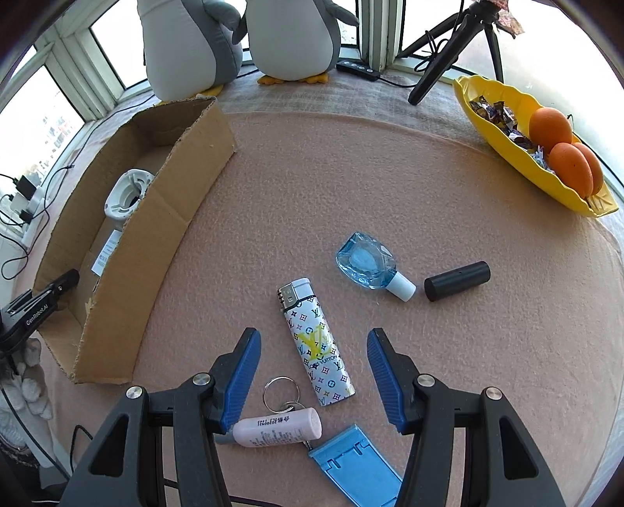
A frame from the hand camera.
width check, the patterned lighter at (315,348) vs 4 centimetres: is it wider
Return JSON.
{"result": false}

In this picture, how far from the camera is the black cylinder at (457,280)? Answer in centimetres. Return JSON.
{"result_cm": 14.1}

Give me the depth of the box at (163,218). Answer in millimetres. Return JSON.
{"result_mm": 154}

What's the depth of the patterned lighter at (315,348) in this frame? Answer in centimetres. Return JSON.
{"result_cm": 14.2}

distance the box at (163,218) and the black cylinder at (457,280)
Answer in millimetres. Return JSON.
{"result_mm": 214}

